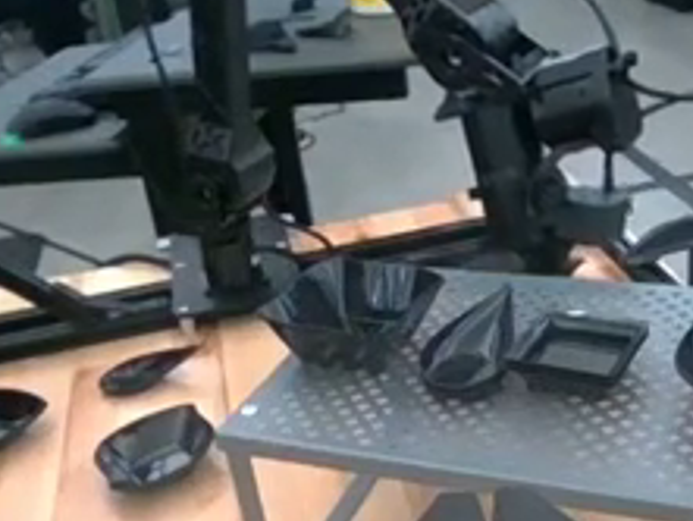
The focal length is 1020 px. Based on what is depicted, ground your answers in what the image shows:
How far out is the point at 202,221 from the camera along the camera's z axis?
0.972m

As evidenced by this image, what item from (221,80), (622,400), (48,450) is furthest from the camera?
(221,80)

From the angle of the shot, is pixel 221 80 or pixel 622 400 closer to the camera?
pixel 622 400

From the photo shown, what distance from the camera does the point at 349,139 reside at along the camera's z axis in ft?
12.826

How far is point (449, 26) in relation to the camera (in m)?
0.763

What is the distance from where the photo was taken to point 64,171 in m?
1.394

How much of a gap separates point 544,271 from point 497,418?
278 mm

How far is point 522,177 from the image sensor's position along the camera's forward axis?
78.3cm

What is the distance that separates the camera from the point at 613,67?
74.6 centimetres

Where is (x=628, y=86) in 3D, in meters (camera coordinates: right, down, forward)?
(0.211, -0.129, 0.768)

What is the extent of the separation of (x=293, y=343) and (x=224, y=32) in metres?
0.380

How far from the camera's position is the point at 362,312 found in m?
0.604

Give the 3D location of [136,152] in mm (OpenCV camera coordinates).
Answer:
(-274, -139, 1374)

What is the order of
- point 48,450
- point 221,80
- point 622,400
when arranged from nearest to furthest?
point 622,400 → point 48,450 → point 221,80

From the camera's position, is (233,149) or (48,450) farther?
(233,149)

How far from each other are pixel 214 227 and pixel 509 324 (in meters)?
0.444

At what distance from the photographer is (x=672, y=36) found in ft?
15.441

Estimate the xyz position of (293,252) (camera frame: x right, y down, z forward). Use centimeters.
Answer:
(-5.3, -0.6, 104.6)

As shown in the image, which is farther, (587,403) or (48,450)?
(48,450)

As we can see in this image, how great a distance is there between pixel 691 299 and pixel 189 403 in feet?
1.300

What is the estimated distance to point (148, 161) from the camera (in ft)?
4.461

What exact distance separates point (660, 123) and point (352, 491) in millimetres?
3285

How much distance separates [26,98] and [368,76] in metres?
0.556
